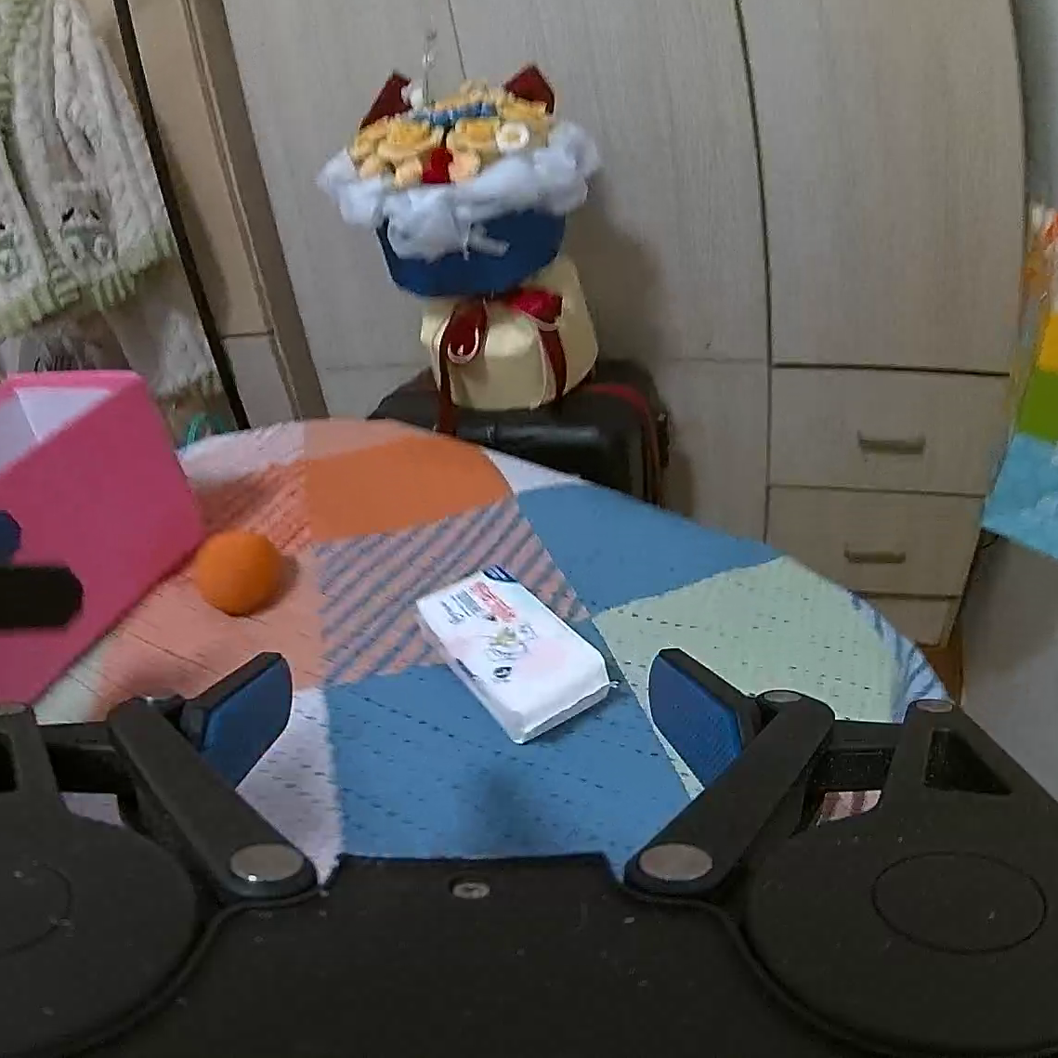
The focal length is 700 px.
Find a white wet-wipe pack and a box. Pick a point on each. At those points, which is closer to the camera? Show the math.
White wet-wipe pack: pixel (518, 657), depth ≈ 25.6 cm
Box: pixel (75, 456), depth ≈ 31.1 cm
Depths: 25.6 < 31.1
Answer: white wet-wipe pack
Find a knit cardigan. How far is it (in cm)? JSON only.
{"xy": [19, 208], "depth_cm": 86.7}
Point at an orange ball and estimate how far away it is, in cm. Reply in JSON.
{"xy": [235, 569], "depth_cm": 32.6}
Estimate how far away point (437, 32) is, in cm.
73.0
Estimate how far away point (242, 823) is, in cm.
6.1
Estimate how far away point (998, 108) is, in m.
0.52
